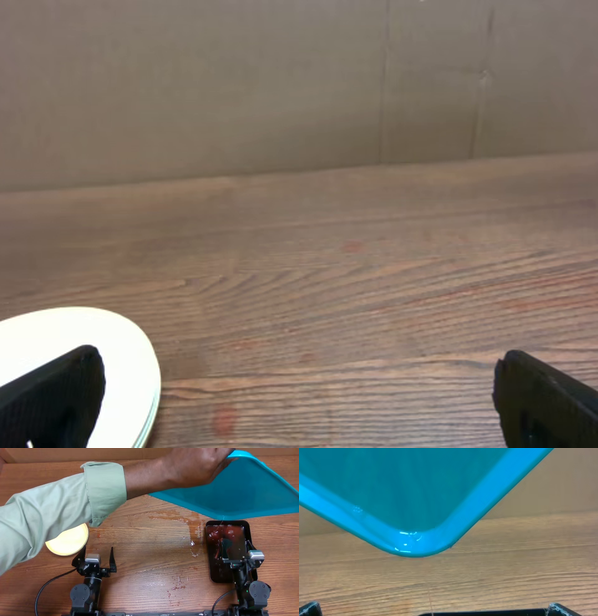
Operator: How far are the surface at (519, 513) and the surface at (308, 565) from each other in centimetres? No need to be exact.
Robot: Roughly 54 cm.
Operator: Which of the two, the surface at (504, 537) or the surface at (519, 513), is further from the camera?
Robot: The surface at (519, 513).
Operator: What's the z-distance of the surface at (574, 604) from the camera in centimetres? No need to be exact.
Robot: Roughly 34 cm.
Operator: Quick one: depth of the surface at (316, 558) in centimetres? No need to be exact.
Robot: Roughly 52 cm.
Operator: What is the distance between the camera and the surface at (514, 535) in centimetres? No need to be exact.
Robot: Roughly 54 cm.
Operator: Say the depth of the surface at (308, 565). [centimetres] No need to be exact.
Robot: Roughly 50 cm.
